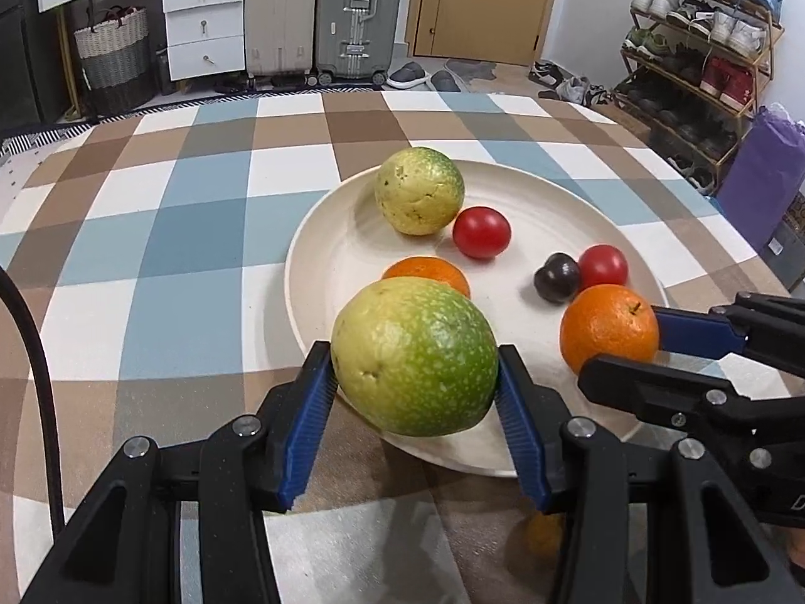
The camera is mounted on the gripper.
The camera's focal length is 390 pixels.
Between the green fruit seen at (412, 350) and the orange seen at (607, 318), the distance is 7 centimeters.
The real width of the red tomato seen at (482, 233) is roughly 3 centimeters.
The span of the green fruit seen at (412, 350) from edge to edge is 5 centimeters.
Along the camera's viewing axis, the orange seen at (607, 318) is 12 centimeters out.
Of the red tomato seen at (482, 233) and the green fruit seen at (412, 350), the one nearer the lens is the green fruit.
